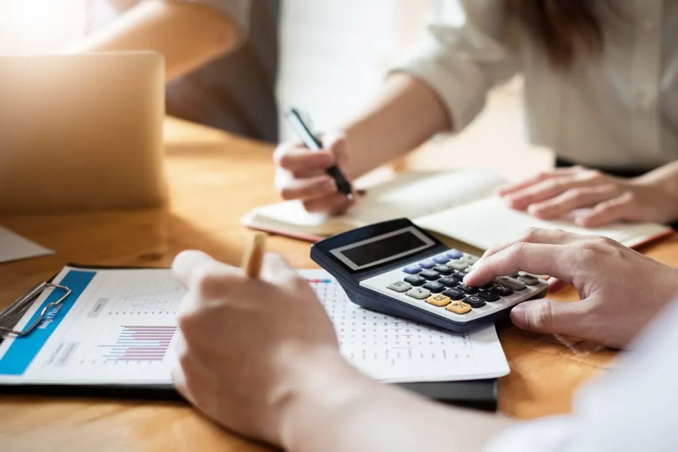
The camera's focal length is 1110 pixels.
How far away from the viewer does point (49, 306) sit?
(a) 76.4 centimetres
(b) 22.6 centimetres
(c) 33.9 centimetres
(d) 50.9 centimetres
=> (a)
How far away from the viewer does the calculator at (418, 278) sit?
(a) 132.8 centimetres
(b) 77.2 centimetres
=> (b)
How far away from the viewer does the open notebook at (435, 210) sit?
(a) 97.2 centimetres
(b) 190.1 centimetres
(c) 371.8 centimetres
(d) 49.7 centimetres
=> (a)
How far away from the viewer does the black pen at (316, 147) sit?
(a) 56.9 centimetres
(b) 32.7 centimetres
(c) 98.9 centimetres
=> (c)
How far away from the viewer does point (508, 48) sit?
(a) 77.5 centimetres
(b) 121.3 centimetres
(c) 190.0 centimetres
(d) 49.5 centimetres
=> (b)
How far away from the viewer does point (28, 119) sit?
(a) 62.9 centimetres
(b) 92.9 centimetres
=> (b)
